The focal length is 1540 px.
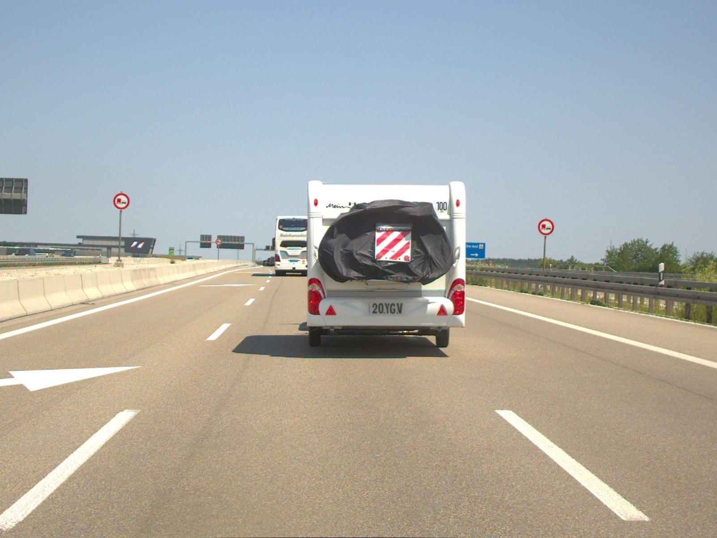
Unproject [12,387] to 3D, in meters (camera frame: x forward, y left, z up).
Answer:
(16.92, 3.82, -1.30)

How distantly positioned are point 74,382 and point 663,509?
9.65 metres

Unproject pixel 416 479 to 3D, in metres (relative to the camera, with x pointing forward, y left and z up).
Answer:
(10.25, -0.39, -1.39)

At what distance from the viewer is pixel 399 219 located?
20355mm

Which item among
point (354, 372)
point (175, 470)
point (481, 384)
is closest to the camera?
point (175, 470)

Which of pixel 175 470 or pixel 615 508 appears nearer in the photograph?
pixel 615 508

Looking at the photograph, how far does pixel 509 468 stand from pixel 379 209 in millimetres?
9630

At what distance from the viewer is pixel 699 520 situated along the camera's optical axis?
28.9 ft

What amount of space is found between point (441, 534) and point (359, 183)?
1305 centimetres

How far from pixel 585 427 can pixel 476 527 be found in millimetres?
5225

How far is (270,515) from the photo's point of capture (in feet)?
29.0

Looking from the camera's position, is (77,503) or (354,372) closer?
(77,503)

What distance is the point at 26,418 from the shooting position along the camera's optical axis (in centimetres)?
1369

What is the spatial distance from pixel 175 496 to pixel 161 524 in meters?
0.94

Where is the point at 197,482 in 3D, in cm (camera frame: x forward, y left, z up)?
(1005, 105, -139)

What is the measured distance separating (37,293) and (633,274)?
18.7 meters

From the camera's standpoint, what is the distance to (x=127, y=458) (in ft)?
36.4

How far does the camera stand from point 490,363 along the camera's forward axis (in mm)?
20979

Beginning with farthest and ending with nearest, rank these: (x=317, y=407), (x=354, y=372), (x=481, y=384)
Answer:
(x=354, y=372) → (x=481, y=384) → (x=317, y=407)

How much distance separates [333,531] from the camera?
8.46 m

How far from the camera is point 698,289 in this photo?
3708 centimetres

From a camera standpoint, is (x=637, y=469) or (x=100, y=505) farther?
(x=637, y=469)

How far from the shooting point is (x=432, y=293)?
20.8 metres
